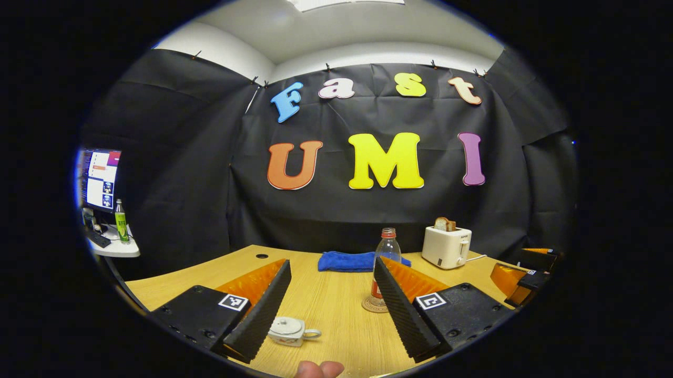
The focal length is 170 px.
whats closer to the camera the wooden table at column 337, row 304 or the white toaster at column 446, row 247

the wooden table

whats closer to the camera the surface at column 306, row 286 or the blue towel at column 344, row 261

the surface at column 306, row 286

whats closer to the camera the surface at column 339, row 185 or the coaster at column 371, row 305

the coaster at column 371, row 305

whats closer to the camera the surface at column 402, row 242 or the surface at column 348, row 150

the surface at column 402, row 242

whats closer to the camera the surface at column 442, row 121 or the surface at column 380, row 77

the surface at column 442, row 121

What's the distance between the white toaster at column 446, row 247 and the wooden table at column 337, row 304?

0.386 meters

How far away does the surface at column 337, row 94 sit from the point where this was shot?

0.836 meters

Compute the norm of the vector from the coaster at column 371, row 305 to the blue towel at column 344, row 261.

0.264 meters

